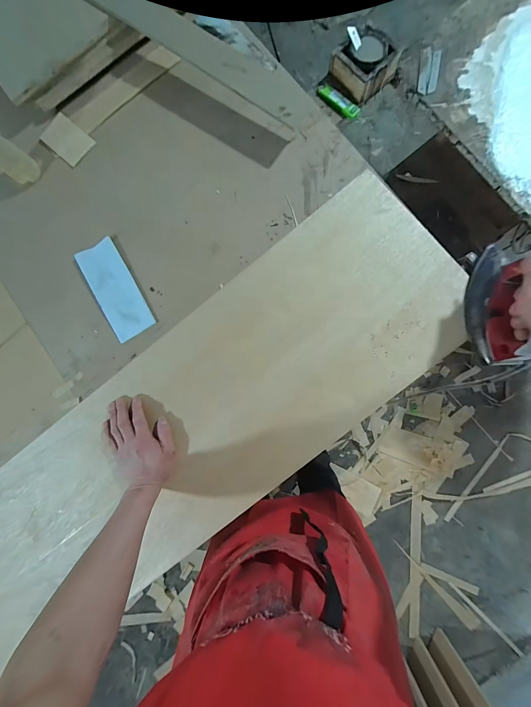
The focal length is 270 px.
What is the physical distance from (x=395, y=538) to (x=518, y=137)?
1.51 m

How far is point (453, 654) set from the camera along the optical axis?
1.17 m

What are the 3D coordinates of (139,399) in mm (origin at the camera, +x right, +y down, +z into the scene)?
(-259, 94, 565)

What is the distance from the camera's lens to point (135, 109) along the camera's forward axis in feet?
2.13

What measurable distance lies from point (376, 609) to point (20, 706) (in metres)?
0.43

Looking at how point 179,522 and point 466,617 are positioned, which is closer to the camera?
point 179,522

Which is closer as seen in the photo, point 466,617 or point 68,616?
point 68,616

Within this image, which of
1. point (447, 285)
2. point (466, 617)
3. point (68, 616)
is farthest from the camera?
point (466, 617)

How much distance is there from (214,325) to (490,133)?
75.2cm

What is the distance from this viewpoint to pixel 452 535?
1278 millimetres

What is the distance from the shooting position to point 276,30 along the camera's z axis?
144.6cm

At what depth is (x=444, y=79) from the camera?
2.061ft

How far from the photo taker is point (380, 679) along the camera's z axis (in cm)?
26.4

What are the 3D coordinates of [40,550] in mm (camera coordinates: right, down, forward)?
(-496, 436, 605)

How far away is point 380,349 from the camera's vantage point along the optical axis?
0.52m

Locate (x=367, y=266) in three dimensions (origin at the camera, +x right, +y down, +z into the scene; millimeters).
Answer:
(196, -167, 525)

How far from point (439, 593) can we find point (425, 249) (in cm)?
157.5

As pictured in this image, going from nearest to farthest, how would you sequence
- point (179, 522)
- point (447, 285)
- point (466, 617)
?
point (447, 285) < point (179, 522) < point (466, 617)

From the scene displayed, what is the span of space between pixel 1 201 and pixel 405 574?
2.27 m

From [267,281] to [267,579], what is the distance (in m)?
0.50

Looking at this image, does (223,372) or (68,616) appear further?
(223,372)

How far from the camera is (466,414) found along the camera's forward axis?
1297mm

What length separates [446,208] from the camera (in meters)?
0.77
